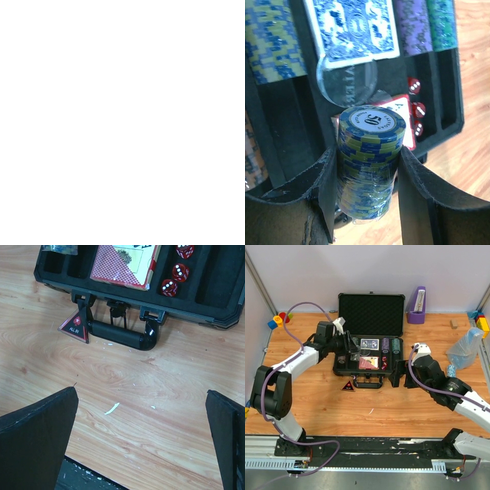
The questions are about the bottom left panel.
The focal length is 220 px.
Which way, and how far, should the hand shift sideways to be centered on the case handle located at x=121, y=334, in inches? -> 1.4in left, approximately.
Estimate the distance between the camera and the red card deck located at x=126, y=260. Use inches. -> Close to 11.5in.
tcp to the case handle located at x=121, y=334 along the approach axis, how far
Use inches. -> Still 6.6in.
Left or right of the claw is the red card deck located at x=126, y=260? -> Left!
